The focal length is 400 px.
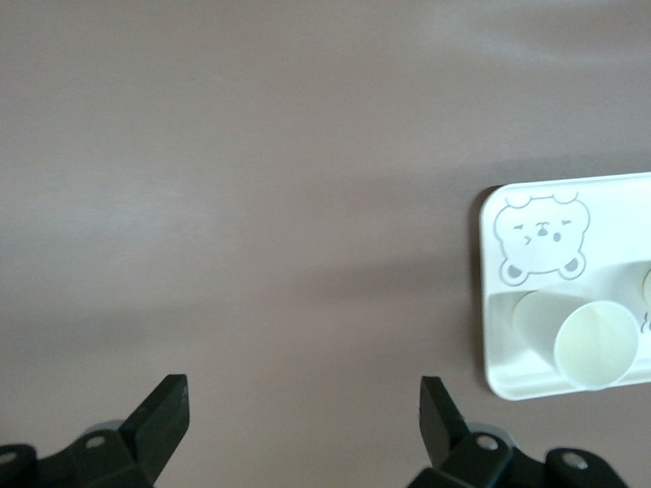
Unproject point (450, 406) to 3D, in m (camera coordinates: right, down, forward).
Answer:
(0.039, 0.051, 0.126)

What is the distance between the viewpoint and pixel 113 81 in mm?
344

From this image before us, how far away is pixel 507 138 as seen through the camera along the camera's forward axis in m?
0.382

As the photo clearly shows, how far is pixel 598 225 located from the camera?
0.398 meters

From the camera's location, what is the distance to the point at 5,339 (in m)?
0.360

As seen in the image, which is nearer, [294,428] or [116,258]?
[116,258]

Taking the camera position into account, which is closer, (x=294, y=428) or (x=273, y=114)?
(x=273, y=114)

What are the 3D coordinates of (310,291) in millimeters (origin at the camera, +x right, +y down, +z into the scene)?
(-17, 41, 381)

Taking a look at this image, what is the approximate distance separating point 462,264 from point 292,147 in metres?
0.201

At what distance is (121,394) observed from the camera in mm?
376

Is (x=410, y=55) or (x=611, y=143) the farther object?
(x=611, y=143)

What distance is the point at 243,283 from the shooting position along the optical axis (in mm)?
374

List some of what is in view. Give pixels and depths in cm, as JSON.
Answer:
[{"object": "tray", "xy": [610, 212], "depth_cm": 39.7}]

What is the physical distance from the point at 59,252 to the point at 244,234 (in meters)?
0.168

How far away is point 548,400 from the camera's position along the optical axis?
0.419 metres

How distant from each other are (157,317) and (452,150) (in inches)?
12.70

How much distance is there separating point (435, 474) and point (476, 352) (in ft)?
1.138

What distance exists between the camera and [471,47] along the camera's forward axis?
0.369 m
